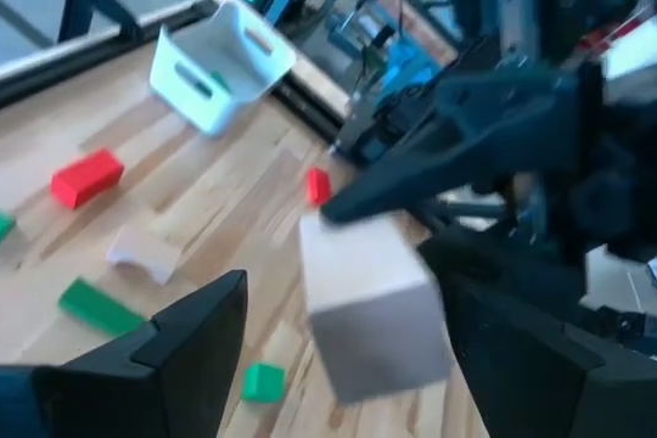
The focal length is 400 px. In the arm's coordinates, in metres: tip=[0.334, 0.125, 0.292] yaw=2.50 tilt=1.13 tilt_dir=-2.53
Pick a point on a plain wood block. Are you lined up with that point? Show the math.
Plain wood block: pixel (370, 304)
Spot straight below the gripper: (352, 291)
Error right in the image ≈ -0.008 m, after correcting for the viewing angle (in raw pixels, the point is right of the landing spot)
Error up in the image ≈ -0.013 m
Image right, in the arm's axes = (cos(yaw), sin(yaw)) = (cos(2.50), sin(2.50)) = (-0.801, 0.598)
Image up, in the arm's axes = (-sin(yaw), cos(yaw)) = (-0.598, -0.801)
Move = error right * image right + error up * image up = -0.008 * (-0.801, 0.598) + (-0.013) * (-0.598, -0.801) = (0.014, 0.006) m
New position = tip + move = (0.334, 0.125) + (0.014, 0.006) = (0.348, 0.131) m
Length of the move = sqrt(0.014^2 + 0.006^2) = 0.015 m
Lined up (within 0.02 m)? 0.015 < 0.02, so yes
